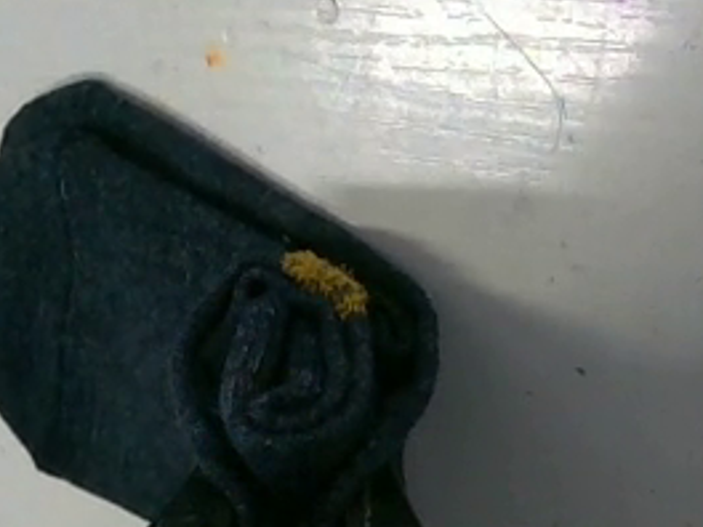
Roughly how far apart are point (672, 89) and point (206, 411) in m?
0.07

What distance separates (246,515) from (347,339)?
0.087 feet

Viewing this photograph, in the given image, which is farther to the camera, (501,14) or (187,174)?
(187,174)

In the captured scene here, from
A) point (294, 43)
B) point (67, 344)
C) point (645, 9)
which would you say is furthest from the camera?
point (67, 344)

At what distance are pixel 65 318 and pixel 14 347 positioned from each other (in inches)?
0.57

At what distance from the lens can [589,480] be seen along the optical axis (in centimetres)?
14.2

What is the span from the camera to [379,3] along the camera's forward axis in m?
0.13

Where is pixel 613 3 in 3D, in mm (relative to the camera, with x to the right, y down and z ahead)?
(27, -27, 110)

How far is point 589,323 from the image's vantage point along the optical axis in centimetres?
13.0

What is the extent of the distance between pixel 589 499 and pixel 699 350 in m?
0.03

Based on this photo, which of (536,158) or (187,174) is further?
(187,174)

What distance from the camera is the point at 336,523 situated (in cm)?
13.1

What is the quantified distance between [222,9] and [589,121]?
0.05 metres

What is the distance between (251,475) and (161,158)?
1.99 inches

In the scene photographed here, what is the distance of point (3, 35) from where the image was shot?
166mm

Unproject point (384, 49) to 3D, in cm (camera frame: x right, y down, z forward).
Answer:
(0.4, -2.6, 12.8)

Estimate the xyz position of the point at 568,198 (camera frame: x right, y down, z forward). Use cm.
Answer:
(2.5, -0.7, 12.4)

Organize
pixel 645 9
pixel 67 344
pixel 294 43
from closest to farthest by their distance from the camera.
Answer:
1. pixel 645 9
2. pixel 294 43
3. pixel 67 344

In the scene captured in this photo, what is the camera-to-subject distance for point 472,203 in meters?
0.13

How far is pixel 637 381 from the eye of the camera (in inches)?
5.13

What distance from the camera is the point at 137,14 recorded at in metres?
0.15

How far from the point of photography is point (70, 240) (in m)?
0.17
